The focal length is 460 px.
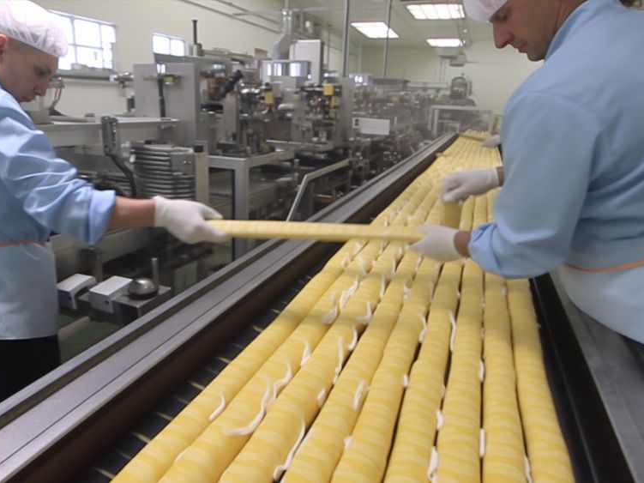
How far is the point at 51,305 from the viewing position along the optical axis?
127cm

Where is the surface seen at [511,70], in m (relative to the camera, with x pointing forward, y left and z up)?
(13.13, -5.31, 4.80)

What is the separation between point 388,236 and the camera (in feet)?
3.77

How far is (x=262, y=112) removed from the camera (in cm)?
292

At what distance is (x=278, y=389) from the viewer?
81cm

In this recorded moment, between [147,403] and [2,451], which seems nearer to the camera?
[2,451]

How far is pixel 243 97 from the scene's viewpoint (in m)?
2.65

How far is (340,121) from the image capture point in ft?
12.4

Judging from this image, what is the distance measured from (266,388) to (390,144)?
16.0 ft

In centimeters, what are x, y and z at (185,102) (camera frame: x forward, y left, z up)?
(236, 72, 73)

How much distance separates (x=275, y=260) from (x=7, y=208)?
2.28 feet

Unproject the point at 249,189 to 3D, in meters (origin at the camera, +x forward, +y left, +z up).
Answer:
(2.55, 0.41, 0.29)

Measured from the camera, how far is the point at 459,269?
4.46 feet

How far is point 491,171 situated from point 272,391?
3.95ft

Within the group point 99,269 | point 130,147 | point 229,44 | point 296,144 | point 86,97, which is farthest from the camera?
point 229,44

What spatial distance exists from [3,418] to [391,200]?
198 centimetres

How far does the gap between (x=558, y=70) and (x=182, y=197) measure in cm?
171

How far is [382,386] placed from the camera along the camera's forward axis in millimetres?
832

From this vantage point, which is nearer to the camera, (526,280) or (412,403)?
(412,403)

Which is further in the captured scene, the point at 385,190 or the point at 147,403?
the point at 385,190

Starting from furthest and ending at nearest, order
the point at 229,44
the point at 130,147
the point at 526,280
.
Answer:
the point at 229,44 > the point at 130,147 > the point at 526,280

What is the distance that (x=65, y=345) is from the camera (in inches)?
95.3

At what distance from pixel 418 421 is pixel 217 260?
10.1ft
